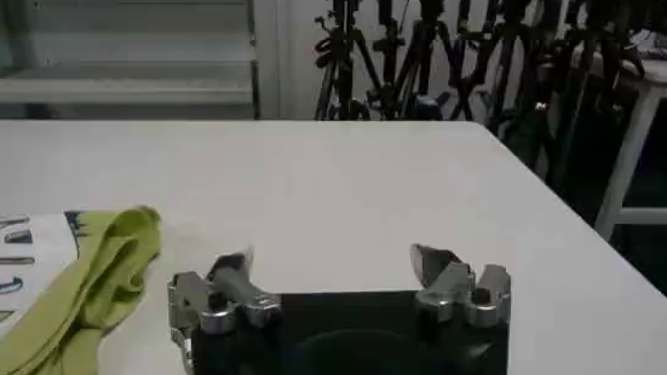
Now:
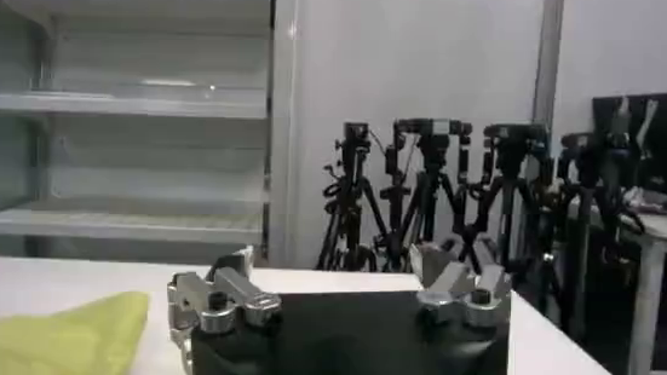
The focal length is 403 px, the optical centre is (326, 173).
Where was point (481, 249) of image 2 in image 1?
[476, 103]
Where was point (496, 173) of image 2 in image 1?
[499, 20]
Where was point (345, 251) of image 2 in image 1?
[338, 106]
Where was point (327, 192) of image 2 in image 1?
[319, 48]
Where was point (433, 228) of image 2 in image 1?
[429, 81]
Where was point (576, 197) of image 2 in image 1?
[581, 44]
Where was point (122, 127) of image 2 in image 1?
out of view
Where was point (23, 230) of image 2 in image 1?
[18, 99]
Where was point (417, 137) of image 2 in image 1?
out of view
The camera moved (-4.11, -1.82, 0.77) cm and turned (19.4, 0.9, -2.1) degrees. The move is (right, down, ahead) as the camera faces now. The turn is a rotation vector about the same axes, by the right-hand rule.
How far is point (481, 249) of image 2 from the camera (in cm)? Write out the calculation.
Match in image 1: (476, 103)
Lens distortion: small
Without the rotation = (476, 103) rotated by (-19.4, -0.9, 2.1) degrees = (469, 246)
Shift in x = 469 - 481 = -12 px
Pixels from centre = 469 - 326 = 143 px
Depth = (focal length * move right - pixels from centre * move ahead) / shift = (403 * (-4.11) - 143 * 0.77) / (-12) = (-1656.33 - 110.11) / (-12) = -1766.44 / (-12) = 147.2 cm
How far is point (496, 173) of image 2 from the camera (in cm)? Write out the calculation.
Match in image 1: (499, 20)
Lens distortion: small
Without the rotation = (499, 20) rotated by (-19.4, -0.9, 2.1) degrees = (484, 169)
Shift in x = 484 - 496 = -12 px
Pixels from centre = 484 - 326 = 158 px
Depth = (focal length * move right - pixels from centre * move ahead) / shift = (403 * (-4.11) - 158 * 0.77) / (-12) = (-1656.33 - 121.66) / (-12) = -1777.99 / (-12) = 148.2 cm
